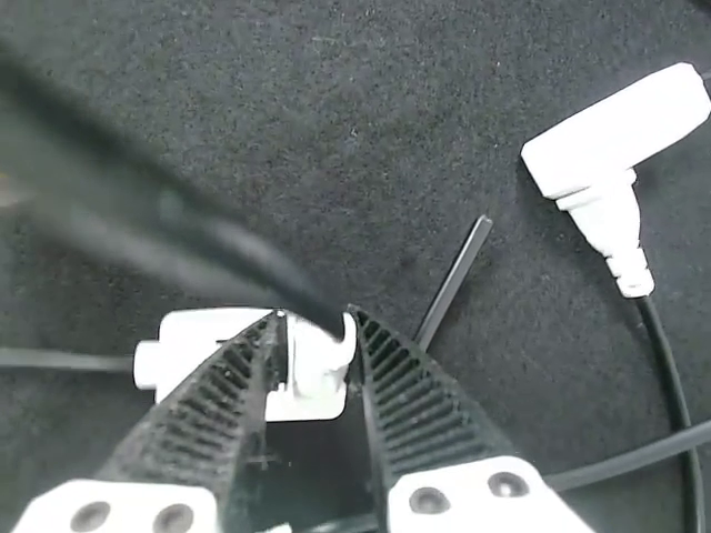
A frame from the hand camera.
(1) camera to the point at (611, 198) distance pls
Give it in millimetres. No need to be exact.
Solution: 152 millimetres
(2) The point at (399, 404) or the point at (669, 40): which one is nearer the camera?
Solution: the point at (399, 404)
(3) What's the camera's distance to the point at (608, 325), in millimetres? No need to be exact.
Solution: 163 millimetres
(4) Give the depth of the point at (577, 179) relative to the camera. Give it in millimetres. No need to be exact.
Solution: 154 millimetres
(5) what is distance between the point at (669, 40) and the point at (399, 404)
Give it in millimetres. No need to be exact.
Solution: 178 millimetres
(6) How far from the camera would you say the point at (514, 434) is, in millimetres? No need to be exact.
Solution: 154 millimetres
(7) depth from camera for the point at (507, 259)
Give it in millimetres. No need to be exact.
Solution: 164 millimetres
